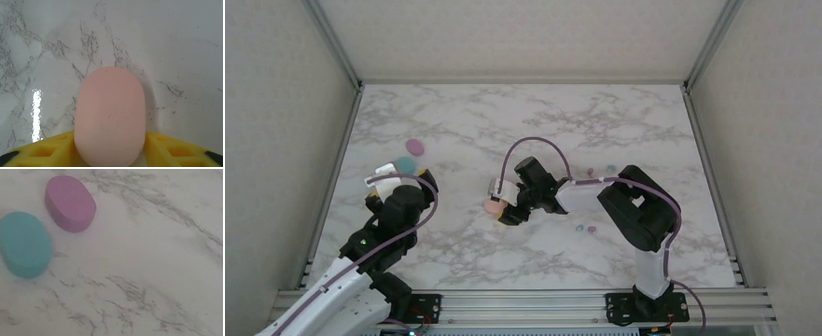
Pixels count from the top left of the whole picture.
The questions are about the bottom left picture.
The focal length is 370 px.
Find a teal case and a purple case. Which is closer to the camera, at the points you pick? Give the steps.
Teal case: pixel (24, 243), depth ≈ 31.0 cm
Purple case: pixel (70, 203), depth ≈ 34.7 cm
Depths: 31.0 < 34.7
Closer: teal case
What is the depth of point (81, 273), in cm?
33.3
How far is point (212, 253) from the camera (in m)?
0.38
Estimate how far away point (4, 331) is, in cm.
28.7
